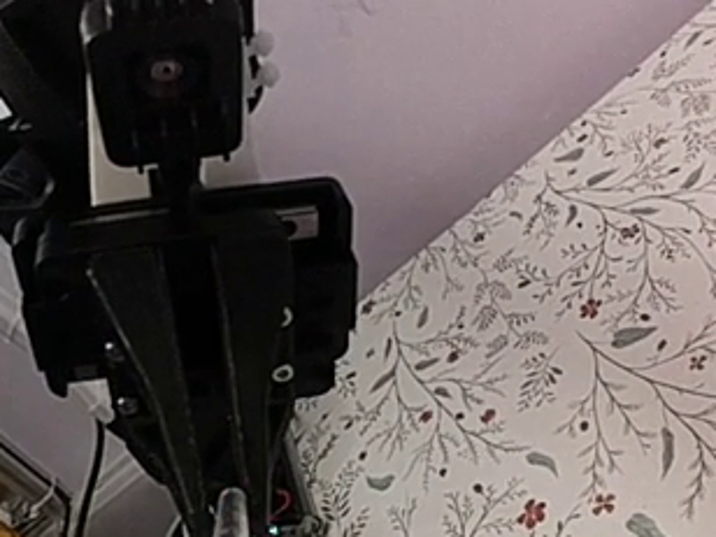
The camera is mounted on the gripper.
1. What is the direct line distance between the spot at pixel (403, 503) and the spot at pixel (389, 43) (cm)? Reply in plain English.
My estimate is 42.8 centimeters.
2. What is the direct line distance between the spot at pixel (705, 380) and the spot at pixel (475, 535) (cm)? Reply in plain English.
My estimate is 16.5 centimeters.
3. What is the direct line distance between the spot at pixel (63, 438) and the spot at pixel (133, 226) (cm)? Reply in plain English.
My estimate is 66.1 centimeters.
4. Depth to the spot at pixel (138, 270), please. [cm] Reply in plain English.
Close to 20.2 centimeters.
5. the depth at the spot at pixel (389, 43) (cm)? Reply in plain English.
It's about 73.5 centimeters away.
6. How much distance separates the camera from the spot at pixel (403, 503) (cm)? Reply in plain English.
I'd estimate 51.8 centimeters.
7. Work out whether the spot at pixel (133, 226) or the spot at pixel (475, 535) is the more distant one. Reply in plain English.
The more distant is the spot at pixel (475, 535).
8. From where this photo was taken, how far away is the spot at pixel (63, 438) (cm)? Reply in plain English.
The spot at pixel (63, 438) sits about 79.6 centimeters away.
